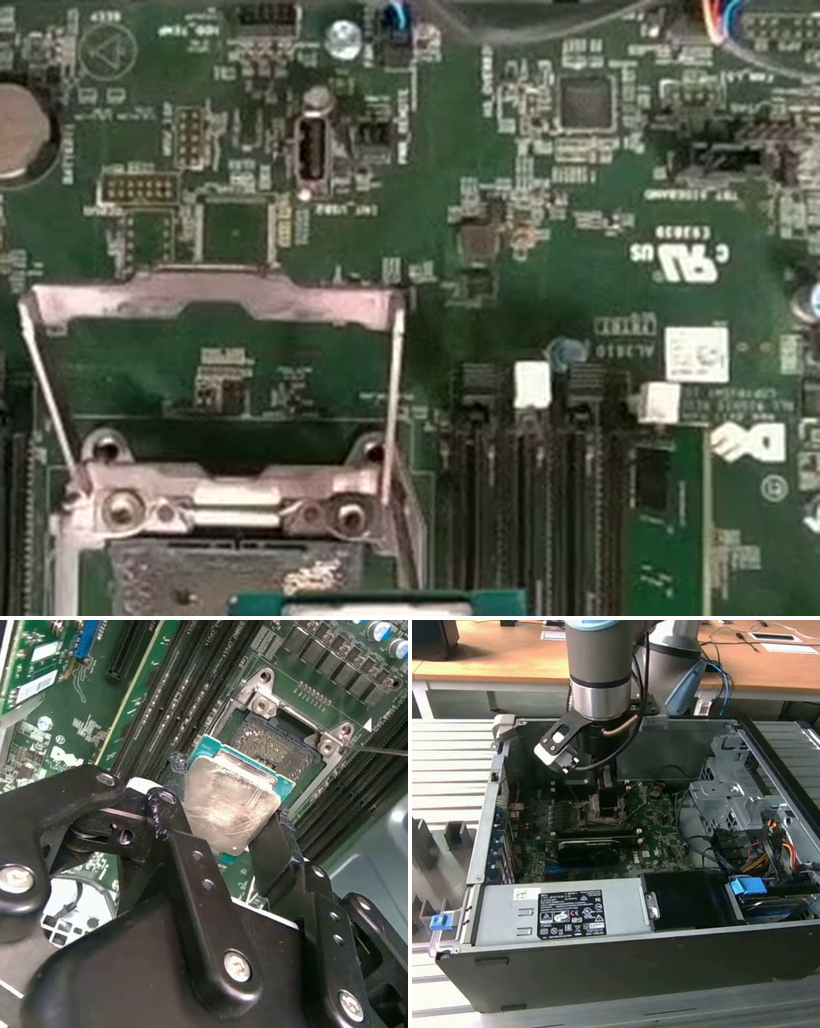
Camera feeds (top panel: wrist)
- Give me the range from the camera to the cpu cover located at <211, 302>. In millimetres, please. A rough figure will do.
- 214 millimetres
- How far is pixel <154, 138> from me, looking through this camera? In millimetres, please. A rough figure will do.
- 217 millimetres
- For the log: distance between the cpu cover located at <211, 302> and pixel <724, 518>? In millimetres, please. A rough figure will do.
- 115 millimetres
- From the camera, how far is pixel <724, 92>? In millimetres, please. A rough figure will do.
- 226 millimetres
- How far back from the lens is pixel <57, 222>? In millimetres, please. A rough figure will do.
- 214 millimetres
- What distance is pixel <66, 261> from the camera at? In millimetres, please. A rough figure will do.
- 213 millimetres
